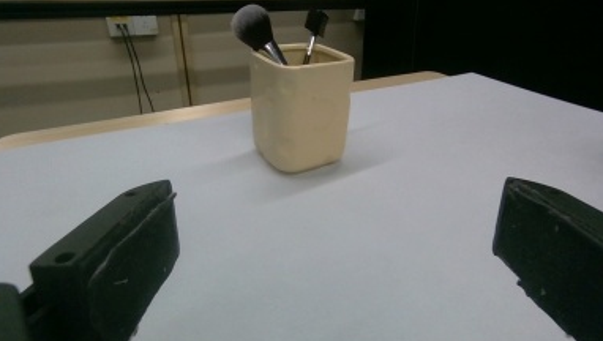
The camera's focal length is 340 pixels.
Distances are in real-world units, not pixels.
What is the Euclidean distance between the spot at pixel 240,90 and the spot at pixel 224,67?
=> It's about 141 millimetres.
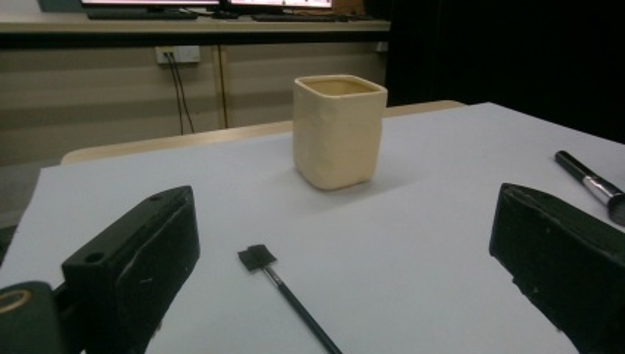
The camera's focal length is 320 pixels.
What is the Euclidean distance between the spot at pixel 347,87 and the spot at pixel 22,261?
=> It's about 344 millimetres.
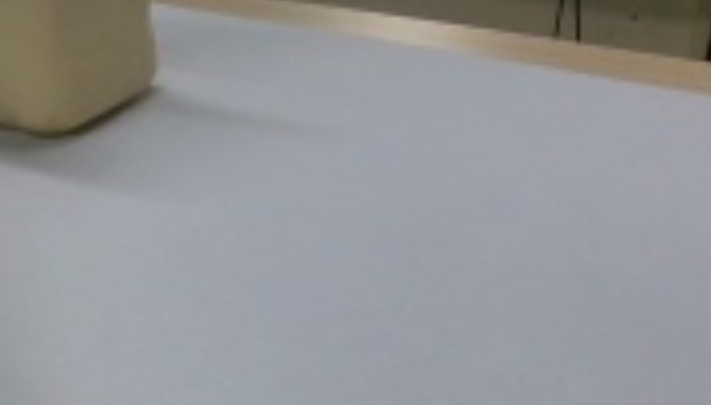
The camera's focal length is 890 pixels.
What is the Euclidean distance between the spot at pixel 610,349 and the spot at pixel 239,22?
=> It's about 328 millimetres.
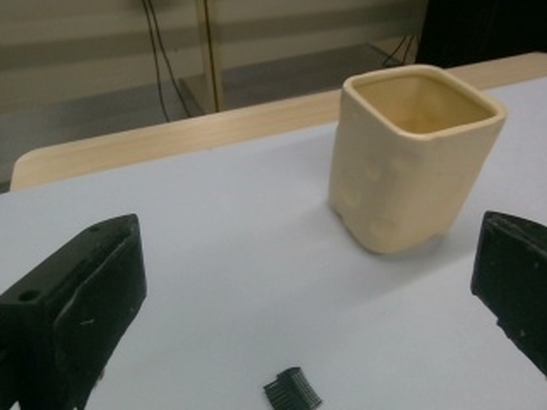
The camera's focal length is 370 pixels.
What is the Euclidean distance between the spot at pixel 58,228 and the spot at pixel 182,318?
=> It's about 139 millimetres.
